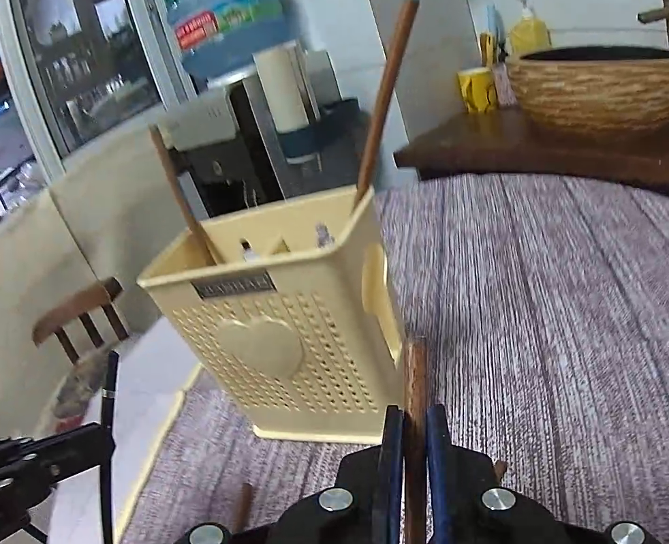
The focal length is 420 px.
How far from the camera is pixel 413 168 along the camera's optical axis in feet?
2.704

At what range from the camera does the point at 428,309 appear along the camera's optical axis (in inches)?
14.48

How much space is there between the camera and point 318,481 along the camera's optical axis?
0.257 metres

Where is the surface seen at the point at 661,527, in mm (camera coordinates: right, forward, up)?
(167, 139, -134)

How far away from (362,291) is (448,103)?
881 mm

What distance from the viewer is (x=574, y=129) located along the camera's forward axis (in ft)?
1.942

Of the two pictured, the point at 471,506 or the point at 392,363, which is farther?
the point at 392,363

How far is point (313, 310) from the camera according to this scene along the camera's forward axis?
206 mm

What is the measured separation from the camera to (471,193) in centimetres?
53.7

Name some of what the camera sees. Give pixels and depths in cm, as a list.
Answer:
- glossy wooden counter (618, 157): 50.9 cm

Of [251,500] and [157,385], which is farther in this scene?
[157,385]

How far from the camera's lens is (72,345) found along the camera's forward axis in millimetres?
815

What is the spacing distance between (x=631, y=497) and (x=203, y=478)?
0.302m

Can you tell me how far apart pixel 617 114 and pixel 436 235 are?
0.383 m

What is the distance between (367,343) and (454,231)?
291mm

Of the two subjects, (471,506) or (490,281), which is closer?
(471,506)

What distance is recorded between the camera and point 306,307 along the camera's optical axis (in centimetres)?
20.8

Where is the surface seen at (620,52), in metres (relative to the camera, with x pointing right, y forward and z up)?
(0.580, 0.660, 0.501)
